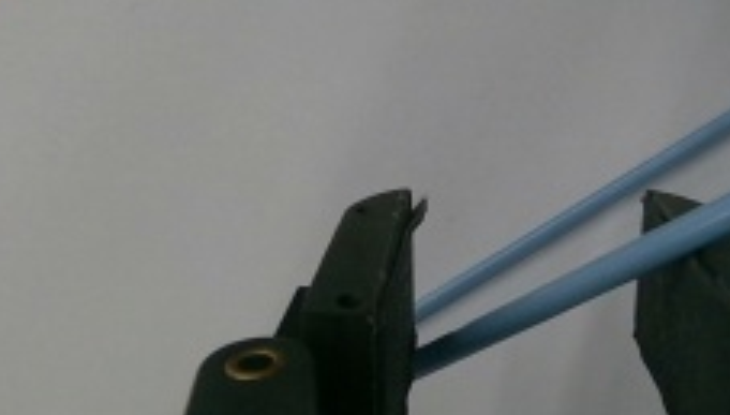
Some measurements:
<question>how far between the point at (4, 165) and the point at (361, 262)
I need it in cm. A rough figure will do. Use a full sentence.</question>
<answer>The Euclidean distance from the point at (4, 165) to the point at (361, 262) measures 25 cm.</answer>
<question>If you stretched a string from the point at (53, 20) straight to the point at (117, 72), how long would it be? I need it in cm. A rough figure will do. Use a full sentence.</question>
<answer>The point at (53, 20) and the point at (117, 72) sit about 7 cm from each other.</answer>
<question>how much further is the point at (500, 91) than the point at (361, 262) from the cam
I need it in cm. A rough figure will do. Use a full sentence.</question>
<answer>The camera's distance to the point at (500, 91) is greater than its distance to the point at (361, 262) by 11 cm.</answer>
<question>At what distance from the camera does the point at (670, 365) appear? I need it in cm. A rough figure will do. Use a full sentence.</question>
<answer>Looking through the camera, the point at (670, 365) is about 9 cm away.</answer>
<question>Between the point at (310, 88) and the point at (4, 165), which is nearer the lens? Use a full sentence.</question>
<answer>Between the point at (4, 165) and the point at (310, 88), the one more in the foreground is the point at (310, 88).</answer>
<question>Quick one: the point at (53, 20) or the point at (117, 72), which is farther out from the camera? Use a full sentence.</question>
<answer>Given the point at (117, 72) and the point at (53, 20), the farther one from the lens is the point at (53, 20).</answer>
